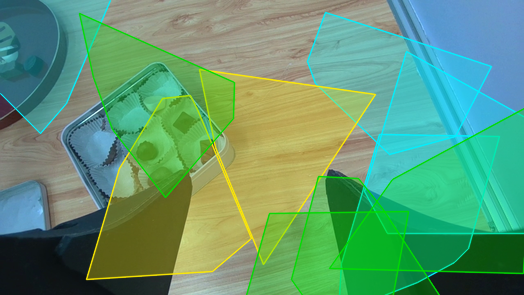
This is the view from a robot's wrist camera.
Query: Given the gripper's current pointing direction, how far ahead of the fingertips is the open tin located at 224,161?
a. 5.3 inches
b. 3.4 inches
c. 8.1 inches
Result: a. 5.3 inches
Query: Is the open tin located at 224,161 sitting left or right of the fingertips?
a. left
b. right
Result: a. left
